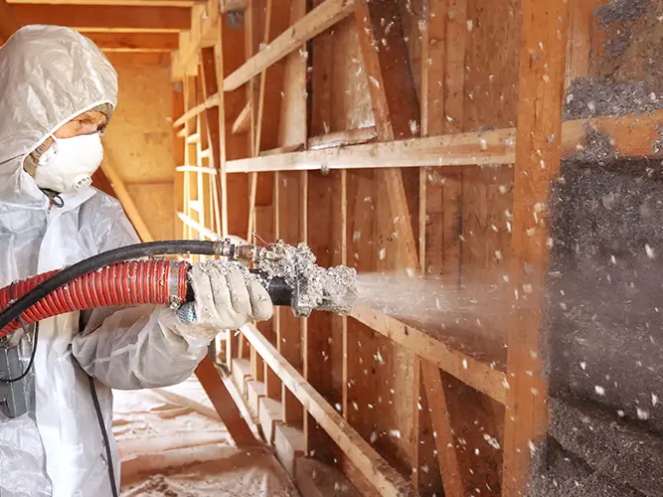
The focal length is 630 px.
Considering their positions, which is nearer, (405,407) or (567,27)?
(567,27)

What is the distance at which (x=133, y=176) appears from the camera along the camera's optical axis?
23.7ft

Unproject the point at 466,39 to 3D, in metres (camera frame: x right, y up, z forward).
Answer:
(0.37, 0.58, 1.80)

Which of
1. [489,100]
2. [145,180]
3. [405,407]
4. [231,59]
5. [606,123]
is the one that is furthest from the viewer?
[145,180]

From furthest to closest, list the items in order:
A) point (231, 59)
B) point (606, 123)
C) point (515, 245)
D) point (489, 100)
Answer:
point (231, 59) → point (489, 100) → point (515, 245) → point (606, 123)

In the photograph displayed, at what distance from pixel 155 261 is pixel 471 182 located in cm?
103

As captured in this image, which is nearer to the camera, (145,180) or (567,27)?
(567,27)

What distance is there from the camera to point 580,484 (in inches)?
46.2

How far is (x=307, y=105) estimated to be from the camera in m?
2.81

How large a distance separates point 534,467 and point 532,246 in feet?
1.39

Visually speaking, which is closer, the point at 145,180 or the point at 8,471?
the point at 8,471

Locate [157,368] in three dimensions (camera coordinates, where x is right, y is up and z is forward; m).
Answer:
(-0.37, -0.26, 1.31)

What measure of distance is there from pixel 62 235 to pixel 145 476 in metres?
1.98

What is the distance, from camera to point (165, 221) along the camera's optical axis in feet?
24.5

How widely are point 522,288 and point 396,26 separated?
110 centimetres

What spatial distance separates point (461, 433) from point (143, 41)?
5227 millimetres

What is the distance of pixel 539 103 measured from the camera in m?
1.17

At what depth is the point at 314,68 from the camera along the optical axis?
276cm

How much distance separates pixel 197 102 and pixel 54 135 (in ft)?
15.4

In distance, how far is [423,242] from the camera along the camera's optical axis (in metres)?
1.89

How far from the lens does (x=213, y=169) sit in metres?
4.50

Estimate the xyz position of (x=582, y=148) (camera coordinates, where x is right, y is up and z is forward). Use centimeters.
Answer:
(40, 16, 109)

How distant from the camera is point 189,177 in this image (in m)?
6.60
